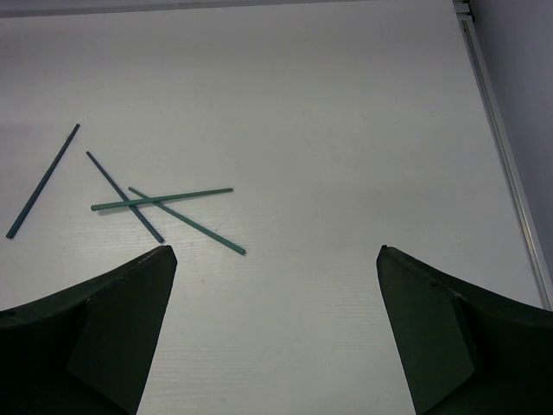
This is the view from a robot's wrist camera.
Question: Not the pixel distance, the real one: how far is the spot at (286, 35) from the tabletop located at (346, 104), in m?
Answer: 0.164

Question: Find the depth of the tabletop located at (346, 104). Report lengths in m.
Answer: 0.504

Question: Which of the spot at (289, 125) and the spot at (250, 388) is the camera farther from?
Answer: spot at (289, 125)

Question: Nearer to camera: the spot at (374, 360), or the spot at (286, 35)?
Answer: spot at (374, 360)

